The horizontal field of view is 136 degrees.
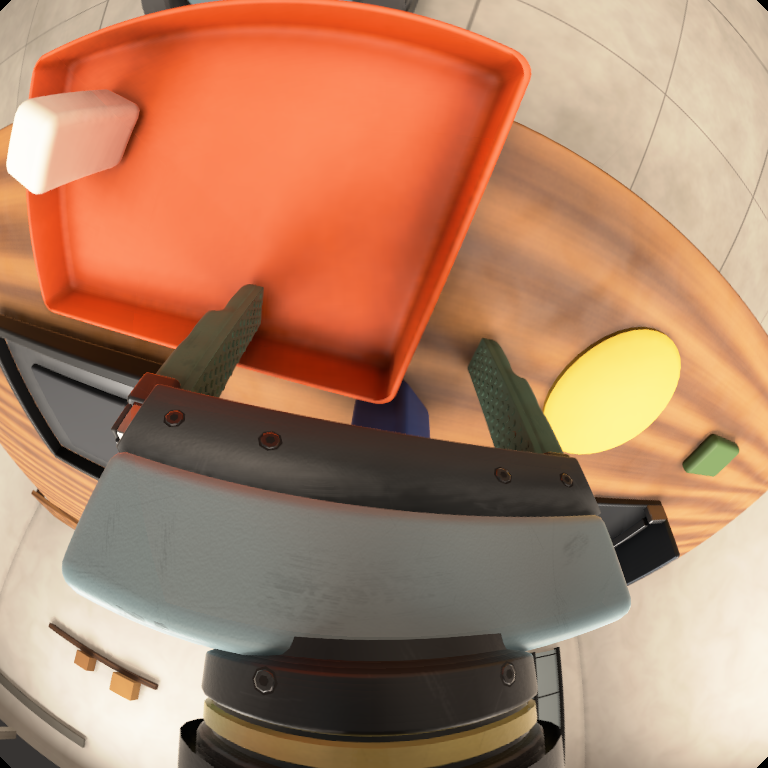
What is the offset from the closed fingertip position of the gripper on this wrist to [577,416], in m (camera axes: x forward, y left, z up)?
(0.028, -0.128, -0.047)

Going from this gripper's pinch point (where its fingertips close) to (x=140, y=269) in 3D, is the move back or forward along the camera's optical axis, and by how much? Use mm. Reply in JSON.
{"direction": "back", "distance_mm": 20}

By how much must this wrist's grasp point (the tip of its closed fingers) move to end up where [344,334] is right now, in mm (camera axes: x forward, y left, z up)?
(3, 14, -3)

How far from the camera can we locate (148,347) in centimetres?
16.9

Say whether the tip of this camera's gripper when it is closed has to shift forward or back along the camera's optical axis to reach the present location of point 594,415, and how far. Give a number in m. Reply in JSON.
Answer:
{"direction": "forward", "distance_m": 0.027}

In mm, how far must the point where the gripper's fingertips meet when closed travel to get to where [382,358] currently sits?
18

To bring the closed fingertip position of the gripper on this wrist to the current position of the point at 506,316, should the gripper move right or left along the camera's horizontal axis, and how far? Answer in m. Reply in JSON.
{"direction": "right", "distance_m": 0.064}

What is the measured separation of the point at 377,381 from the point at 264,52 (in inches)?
6.16

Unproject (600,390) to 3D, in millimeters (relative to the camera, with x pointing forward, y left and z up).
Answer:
(164, -130, -4)

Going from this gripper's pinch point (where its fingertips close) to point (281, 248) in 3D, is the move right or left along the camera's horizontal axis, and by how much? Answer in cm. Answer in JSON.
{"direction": "left", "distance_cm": 3.9}

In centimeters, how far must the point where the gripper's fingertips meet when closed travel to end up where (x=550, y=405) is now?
11.5

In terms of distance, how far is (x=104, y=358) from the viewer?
0.152 m

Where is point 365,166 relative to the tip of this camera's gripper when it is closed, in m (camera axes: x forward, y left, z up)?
(-0.047, 0.002, 0.056)

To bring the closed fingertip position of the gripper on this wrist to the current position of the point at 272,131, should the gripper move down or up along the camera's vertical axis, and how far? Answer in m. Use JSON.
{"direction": "up", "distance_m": 0.071}

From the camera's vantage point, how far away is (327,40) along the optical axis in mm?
68

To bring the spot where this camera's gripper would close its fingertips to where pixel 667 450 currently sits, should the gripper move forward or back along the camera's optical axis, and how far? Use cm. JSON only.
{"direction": "forward", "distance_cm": 6.0}

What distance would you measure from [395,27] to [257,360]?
0.146 m

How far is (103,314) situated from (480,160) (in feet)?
0.638

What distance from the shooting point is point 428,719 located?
2.2 cm

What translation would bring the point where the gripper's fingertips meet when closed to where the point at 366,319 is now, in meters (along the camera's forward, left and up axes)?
(-0.003, 0.003, 0.004)
